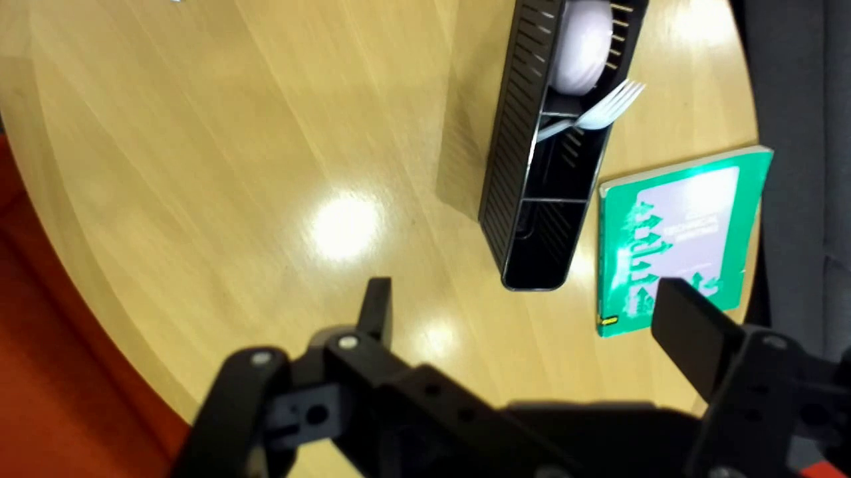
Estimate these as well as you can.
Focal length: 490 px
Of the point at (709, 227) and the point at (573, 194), the point at (573, 194) is higher.
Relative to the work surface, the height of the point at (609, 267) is 1.7 cm.
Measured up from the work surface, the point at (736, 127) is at 0.0 cm.
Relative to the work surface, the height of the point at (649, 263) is 1.8 cm.
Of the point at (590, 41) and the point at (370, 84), the point at (590, 41) is higher.
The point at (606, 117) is 11.4 cm above the work surface.
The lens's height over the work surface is 44.2 cm.
